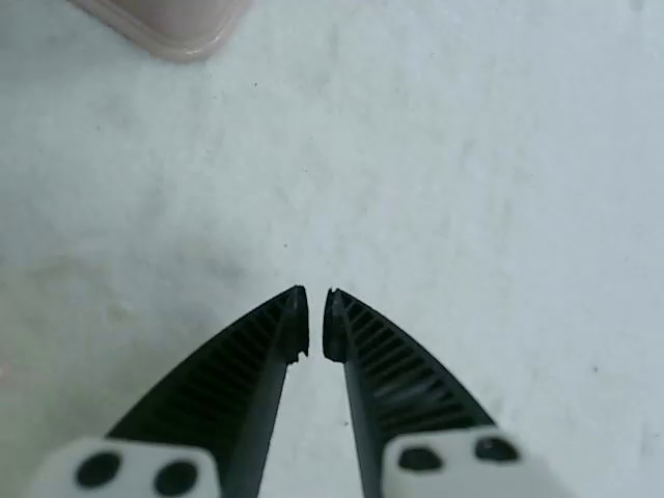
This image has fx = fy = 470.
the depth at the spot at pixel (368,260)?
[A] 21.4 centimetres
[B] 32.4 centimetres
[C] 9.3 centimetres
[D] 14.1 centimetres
A
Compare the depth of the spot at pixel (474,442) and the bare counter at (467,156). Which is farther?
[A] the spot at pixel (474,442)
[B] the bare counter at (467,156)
B
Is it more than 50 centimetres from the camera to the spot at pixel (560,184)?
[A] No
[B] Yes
A
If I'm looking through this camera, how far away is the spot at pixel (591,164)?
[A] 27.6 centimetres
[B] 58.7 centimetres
A
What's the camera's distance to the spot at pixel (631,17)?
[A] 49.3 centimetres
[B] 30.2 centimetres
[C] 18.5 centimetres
B
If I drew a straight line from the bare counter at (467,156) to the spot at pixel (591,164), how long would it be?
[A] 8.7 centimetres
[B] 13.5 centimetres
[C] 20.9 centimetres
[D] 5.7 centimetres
A
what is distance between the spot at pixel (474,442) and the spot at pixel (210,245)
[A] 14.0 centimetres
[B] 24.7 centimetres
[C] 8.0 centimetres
A
